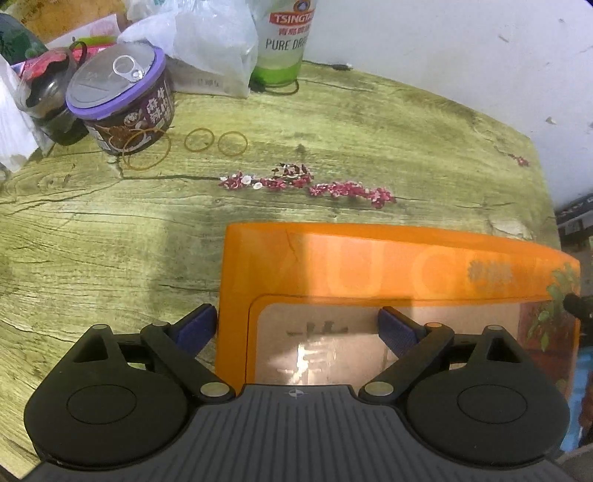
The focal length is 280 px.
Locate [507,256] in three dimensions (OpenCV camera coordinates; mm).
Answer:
(172, 11, 180)

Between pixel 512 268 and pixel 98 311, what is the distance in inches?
13.83

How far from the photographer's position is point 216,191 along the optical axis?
23.7cm

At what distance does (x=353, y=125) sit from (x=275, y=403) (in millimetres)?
287

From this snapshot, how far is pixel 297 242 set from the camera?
151 millimetres

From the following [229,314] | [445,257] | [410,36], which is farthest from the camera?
[410,36]

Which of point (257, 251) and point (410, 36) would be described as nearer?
point (257, 251)

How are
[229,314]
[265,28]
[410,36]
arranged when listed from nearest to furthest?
1. [229,314]
2. [265,28]
3. [410,36]

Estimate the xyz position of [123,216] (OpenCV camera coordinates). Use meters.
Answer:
(-0.157, -0.024, 0.217)

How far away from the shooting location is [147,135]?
222 mm

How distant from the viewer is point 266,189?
0.245 meters

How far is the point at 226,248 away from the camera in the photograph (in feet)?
0.478

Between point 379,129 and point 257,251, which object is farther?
point 379,129

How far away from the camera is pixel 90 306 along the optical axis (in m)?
0.190

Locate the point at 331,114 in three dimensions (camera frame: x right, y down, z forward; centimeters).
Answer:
(3.7, -14.2, 28.1)

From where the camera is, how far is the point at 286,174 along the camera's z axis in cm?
25.2

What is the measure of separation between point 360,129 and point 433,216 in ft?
0.401

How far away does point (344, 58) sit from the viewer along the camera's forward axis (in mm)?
292

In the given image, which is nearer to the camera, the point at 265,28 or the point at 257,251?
the point at 257,251

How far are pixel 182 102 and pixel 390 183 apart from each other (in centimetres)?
24.0

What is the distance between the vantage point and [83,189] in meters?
0.215

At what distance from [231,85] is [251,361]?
25.0 cm

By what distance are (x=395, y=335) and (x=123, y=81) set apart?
259 mm
